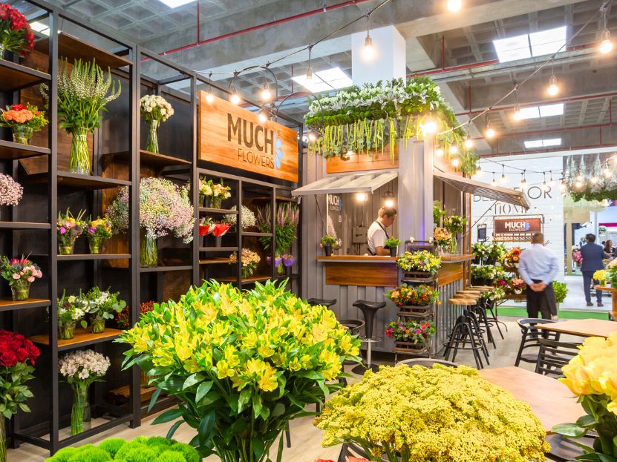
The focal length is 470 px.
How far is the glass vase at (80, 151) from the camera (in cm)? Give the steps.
Edges: (81, 128), (80, 173)
Real size ~ 34.8 cm
Size in the image = sqrt((81 - 80)**2 + (173 - 128)**2) = 45 px
Depth = focal length * real size / size in the image = 470 * 34.8 / 45 = 363.5 cm
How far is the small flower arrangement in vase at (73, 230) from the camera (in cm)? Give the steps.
Edges: (69, 211), (69, 254)
Real size ~ 32.0 cm
Size in the image = 254 - 211 = 43 px
Depth = focal length * real size / size in the image = 470 * 32.0 / 43 = 349.8 cm
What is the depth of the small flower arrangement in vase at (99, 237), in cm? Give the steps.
Edges: (98, 217), (98, 254)
Real size ~ 29.2 cm
Size in the image = 254 - 217 = 37 px
Depth = focal length * real size / size in the image = 470 * 29.2 / 37 = 370.9 cm
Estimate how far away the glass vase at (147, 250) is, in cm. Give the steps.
Edges: (148, 234), (148, 266)
Real size ~ 28.7 cm
Size in the image = 266 - 234 = 32 px
Depth = focal length * real size / size in the image = 470 * 28.7 / 32 = 421.5 cm
